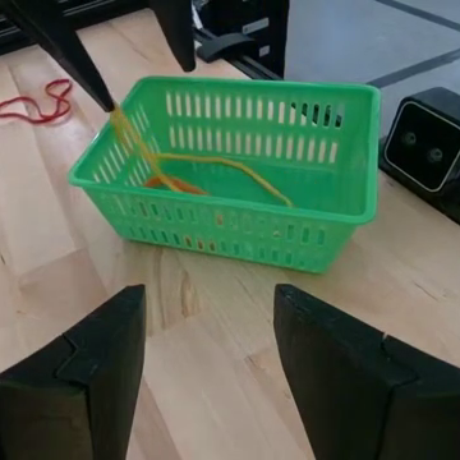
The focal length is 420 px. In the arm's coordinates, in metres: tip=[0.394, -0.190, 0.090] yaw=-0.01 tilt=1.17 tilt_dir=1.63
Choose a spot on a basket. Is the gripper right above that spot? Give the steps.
Basket: at (235, 166)
Going straight down, the gripper lands at: (241, 442)
Offset right in the image ≈ 0.018 m
Offset up in the image ≈ 0.174 m
Image right, in the arm's axes = (cos(yaw), sin(yaw)) = (cos(-0.01), sin(-0.01)) = (1.000, -0.010)
Image up, in the arm's axes = (-sin(yaw), cos(yaw)) = (0.010, 1.000)
Move = offset right × image right + offset up × image up = 0.018 × (1.000, -0.010) + 0.174 × (0.010, 1.000) = (0.020, 0.174) m
New position = tip + move = (0.394, -0.190) + (0.020, 0.174) = (0.414, -0.016) m
Distance to move = √(0.020² + 0.174²) = 0.175 m
Lined up (within 0.02 m)? 0.175 ≥ 0.02, so no
